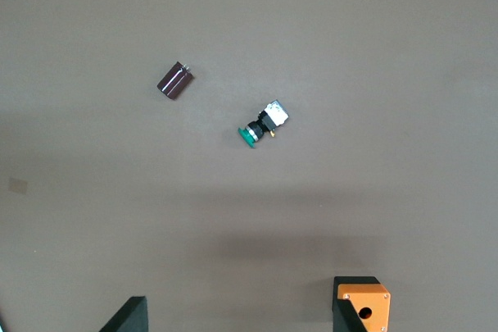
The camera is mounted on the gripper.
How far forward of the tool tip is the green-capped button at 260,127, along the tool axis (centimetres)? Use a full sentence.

In the pointing direction, the distance still to close between the jaws and the green-capped button at 260,127 is 35 cm.

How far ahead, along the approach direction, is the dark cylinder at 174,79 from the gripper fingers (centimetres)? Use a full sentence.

The dark cylinder at 174,79 lies ahead of the gripper tips, along the gripper axis, by 34 cm.

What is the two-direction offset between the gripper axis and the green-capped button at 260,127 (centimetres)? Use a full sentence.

To center the green-capped button at 260,127 on the tool axis, the gripper moves 1 cm right and 12 cm up.

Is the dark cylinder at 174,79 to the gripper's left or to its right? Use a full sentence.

To line up with the dark cylinder at 174,79, the gripper must shift left.

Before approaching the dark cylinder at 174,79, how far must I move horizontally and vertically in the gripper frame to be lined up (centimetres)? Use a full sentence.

The sideways and vertical offset from the gripper's axis to the dark cylinder at 174,79 is 12 cm left and 19 cm up.

